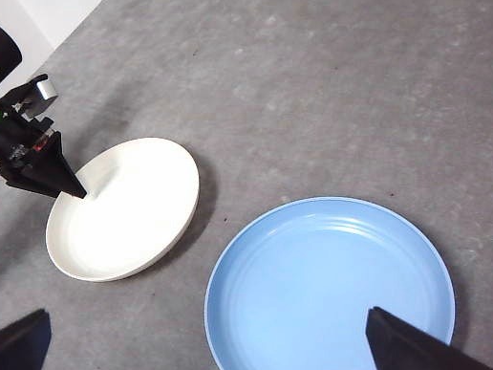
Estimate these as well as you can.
claw tip to the blue plate near (297, 282) distance = 27.7 cm
the white plate near (108, 234) distance along gripper axis = 36.4 cm
the white plate near (108, 234) left-right offset = left by 11.8 cm
